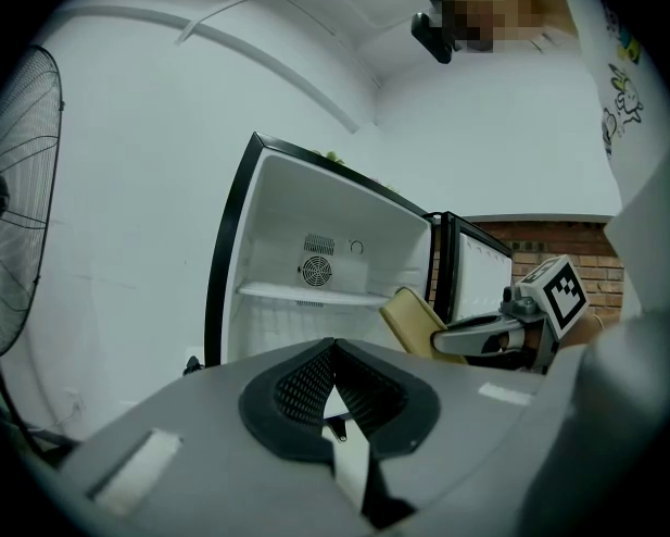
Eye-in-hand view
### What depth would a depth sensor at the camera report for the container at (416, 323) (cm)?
I'd estimate 19.8 centimeters.

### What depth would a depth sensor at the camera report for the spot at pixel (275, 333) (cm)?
I'd estimate 40.0 centimeters.

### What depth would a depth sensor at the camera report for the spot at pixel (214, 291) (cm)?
I'd estimate 16.7 centimeters.

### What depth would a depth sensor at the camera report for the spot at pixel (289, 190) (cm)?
I'd estimate 28.0 centimeters.

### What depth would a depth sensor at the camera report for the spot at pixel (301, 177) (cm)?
I'd estimate 24.0 centimeters.

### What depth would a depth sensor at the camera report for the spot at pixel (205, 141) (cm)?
I'd estimate 43.9 centimeters.

